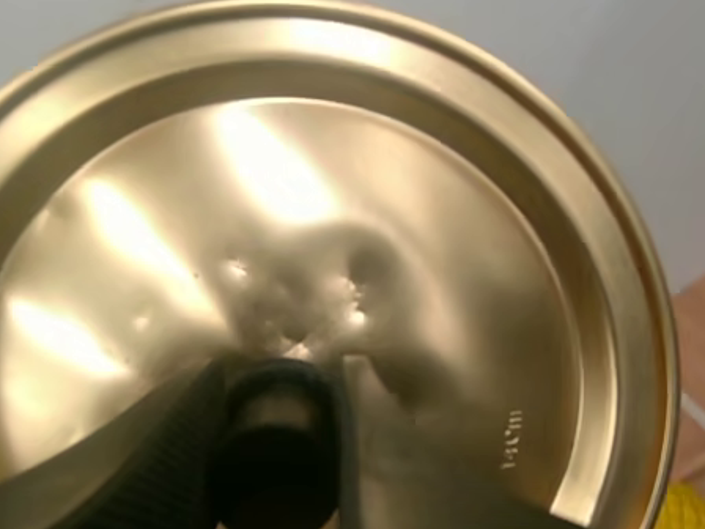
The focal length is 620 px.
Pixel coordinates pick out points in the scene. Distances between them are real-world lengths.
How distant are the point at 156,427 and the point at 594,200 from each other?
0.325 feet

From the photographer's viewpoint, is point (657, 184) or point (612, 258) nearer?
point (612, 258)

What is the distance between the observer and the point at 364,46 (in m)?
0.13

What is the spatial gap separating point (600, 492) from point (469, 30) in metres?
0.28

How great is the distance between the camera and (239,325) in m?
0.14

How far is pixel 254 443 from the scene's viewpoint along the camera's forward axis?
0.367 ft

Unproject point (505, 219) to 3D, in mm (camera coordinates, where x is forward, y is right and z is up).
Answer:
(140, 35, 10)

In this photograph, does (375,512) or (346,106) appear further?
(346,106)

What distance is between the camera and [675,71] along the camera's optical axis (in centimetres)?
43.9

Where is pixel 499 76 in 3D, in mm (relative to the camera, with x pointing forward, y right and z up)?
(129, 31, 40)

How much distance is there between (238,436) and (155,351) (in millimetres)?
37

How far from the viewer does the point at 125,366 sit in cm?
13.7

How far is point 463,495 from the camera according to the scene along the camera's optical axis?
69 millimetres

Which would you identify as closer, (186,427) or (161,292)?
(186,427)

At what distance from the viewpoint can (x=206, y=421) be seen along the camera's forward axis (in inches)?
4.39

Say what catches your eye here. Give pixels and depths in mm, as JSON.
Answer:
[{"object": "lid", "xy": [262, 243], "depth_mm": 138}]

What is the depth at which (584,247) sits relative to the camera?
0.14 meters

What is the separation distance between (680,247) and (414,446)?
584 millimetres
